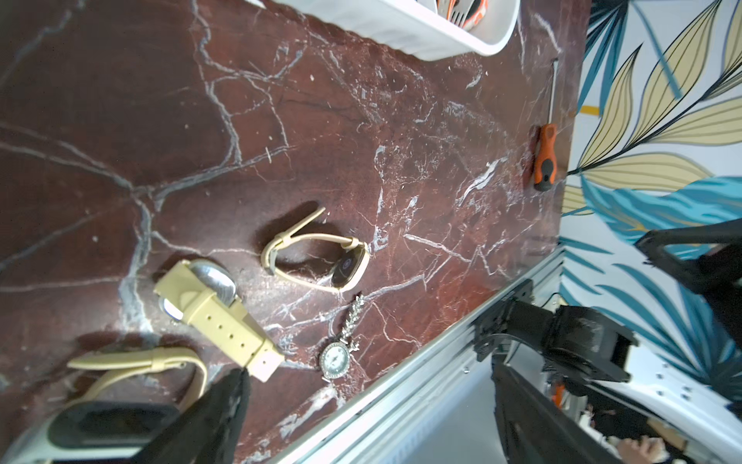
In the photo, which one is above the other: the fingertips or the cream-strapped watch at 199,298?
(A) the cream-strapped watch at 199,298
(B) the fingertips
(A)
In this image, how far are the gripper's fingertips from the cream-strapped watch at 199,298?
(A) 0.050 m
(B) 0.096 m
(B)
